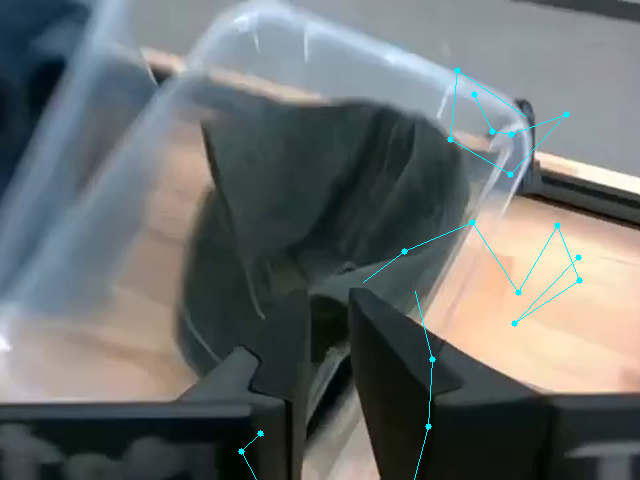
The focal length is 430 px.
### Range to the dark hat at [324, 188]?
roughly 26.3 cm

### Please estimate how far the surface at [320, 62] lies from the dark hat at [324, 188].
roughly 7.7 cm

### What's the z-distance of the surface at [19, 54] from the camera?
roughly 30.4 cm

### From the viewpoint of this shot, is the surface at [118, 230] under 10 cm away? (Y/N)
N

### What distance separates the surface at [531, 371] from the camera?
roughly 32.8 cm

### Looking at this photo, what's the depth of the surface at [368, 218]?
roughly 25.2 cm

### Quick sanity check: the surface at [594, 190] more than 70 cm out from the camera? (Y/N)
N

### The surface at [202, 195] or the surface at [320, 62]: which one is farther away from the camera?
the surface at [202, 195]

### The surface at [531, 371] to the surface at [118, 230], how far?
roughly 34.4 cm

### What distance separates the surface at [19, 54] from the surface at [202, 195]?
roughly 17.4 cm

